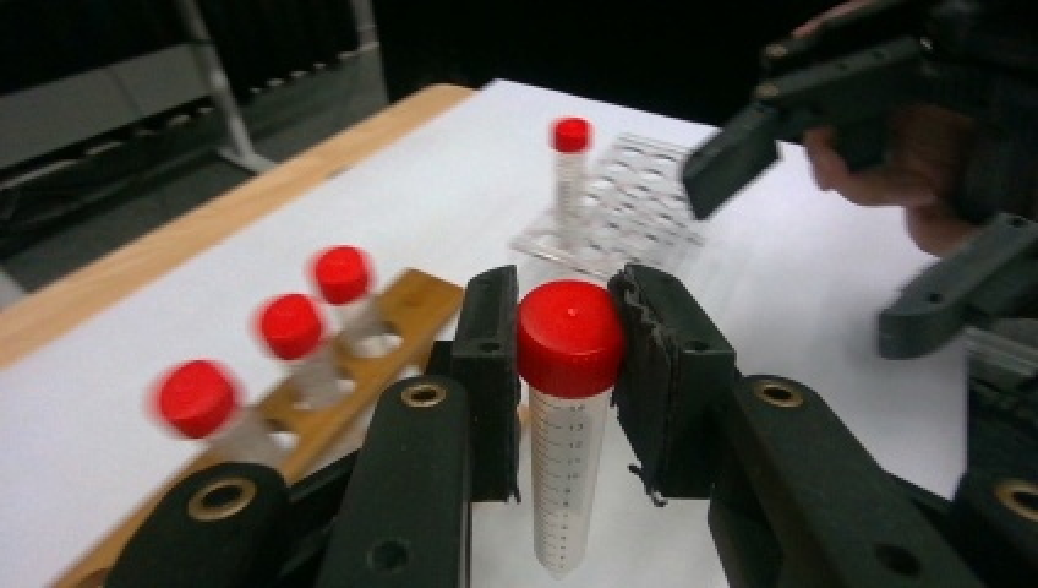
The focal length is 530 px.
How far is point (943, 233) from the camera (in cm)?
20.9
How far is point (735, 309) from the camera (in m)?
0.356
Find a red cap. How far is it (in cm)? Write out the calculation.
Pixel: (571, 334)
Endpoints: (570, 280), (570, 398)
Apparent size = 398 - 280 = 118 px
True size ~ 2.0 cm
Distance from the camera = focal length * true size / apparent size = 530 * 2.0 / 118 = 9.0 cm
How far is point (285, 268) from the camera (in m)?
0.396
